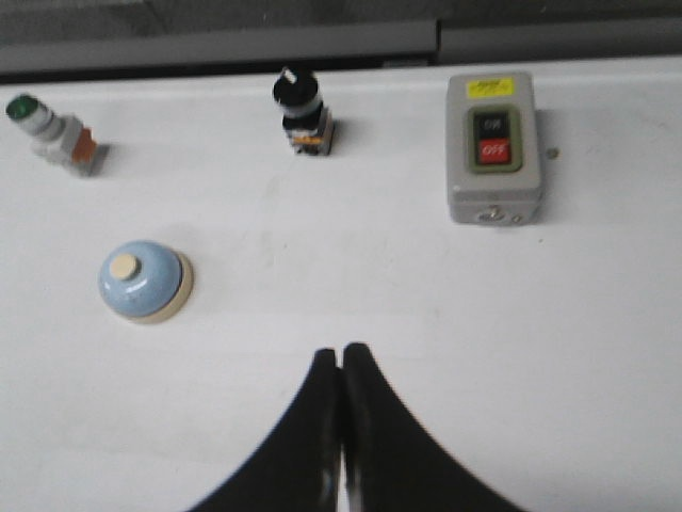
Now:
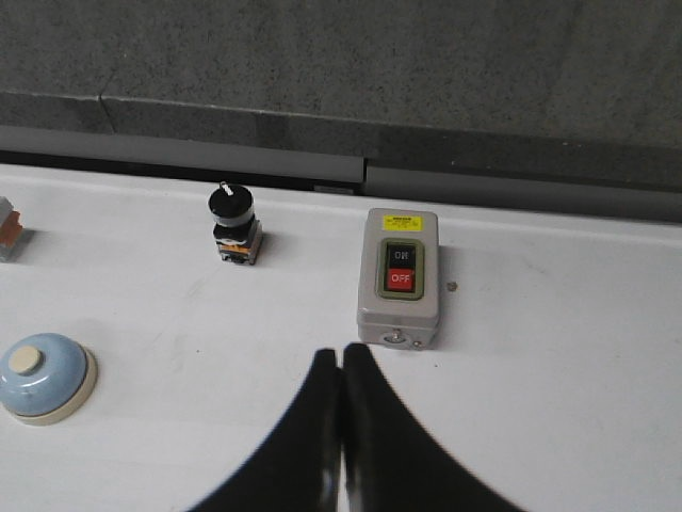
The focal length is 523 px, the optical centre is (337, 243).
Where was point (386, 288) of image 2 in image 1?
[478, 162]
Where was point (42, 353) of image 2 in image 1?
[137, 259]
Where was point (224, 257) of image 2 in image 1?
[297, 150]
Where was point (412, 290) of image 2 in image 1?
[509, 162]
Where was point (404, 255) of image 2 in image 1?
[496, 123]
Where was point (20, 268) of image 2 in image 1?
[102, 181]
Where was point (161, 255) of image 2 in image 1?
[234, 156]
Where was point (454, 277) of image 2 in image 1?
[555, 143]
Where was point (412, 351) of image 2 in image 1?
[513, 227]
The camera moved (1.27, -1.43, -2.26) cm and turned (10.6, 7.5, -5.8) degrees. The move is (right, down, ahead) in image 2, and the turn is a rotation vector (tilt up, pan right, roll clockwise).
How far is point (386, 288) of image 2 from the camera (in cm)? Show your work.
In image 1: (478, 162)
Lens distortion: small
Corrected for the turn = (478, 162) rotated by (-10.6, -7.5, 5.8) degrees = (408, 271)
Parallax in x = 408 - 386 = 22 px
Pixels from centre = 408 - 337 = 71 px
Depth = (focal length * move right - pixels from centre * move ahead) / parallax = (523 * 1.27 - 71 * (-2.26)) / 22 = (664.21 - (-160.46)) / 22 = 824.67 / 22 = 37.5 cm
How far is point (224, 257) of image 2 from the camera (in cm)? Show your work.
In image 1: (297, 150)
Lens distortion: small
Corrected for the turn = (297, 150) rotated by (-10.6, -7.5, 5.8) degrees = (233, 240)
Parallax in y = 240 - 257 = -17 px
Pixels from centre = 240 - 243 = -3 px
Depth = (focal length * move down - pixels from centre * move ahead) / parallax = (523 * (-1.43) - (-3) * (-2.26)) / (-17) = (-747.89 - 6.78) / (-17) = -754.67 / (-17) = 44.4 cm
